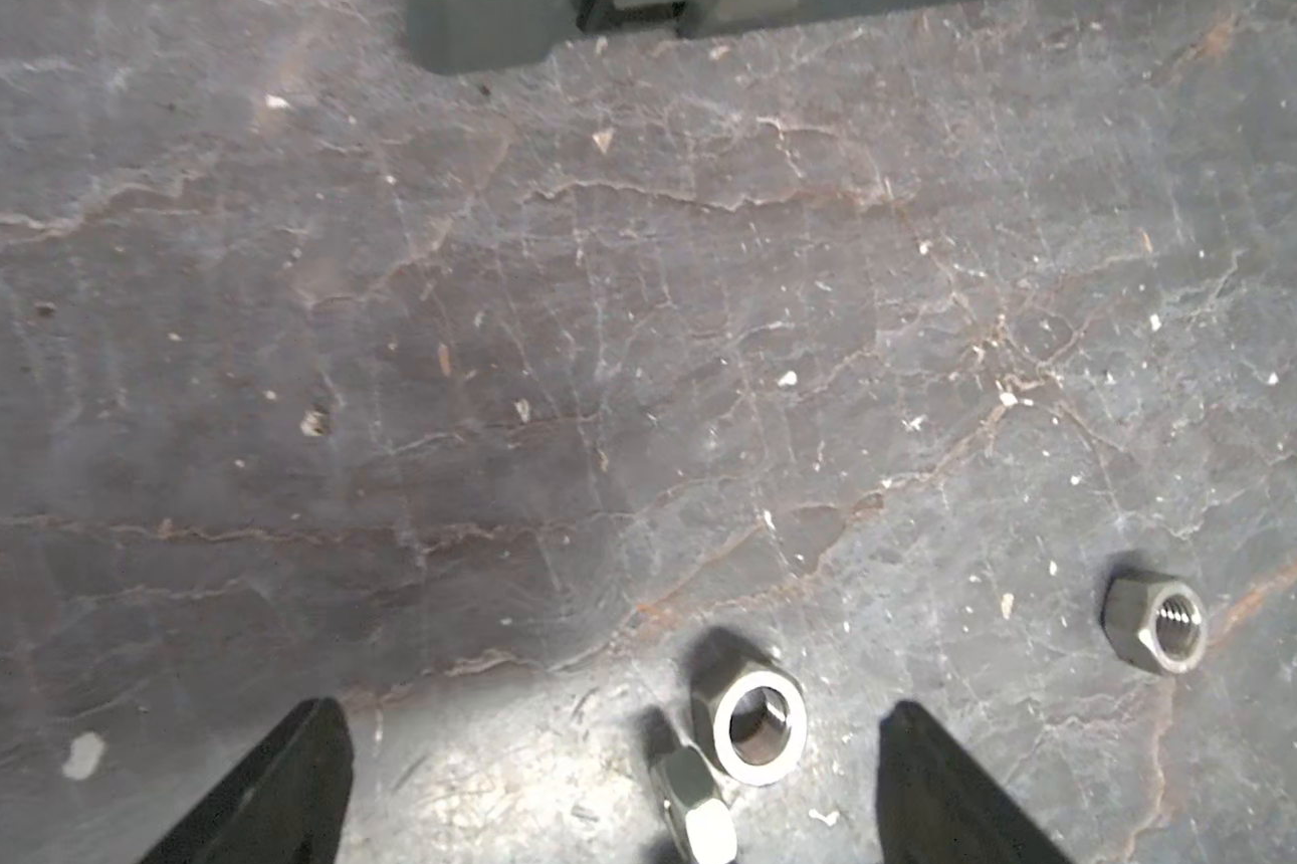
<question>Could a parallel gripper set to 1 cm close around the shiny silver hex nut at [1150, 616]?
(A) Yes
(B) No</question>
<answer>(B)</answer>
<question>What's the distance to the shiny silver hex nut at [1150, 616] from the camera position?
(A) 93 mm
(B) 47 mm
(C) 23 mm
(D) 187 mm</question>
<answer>(D)</answer>
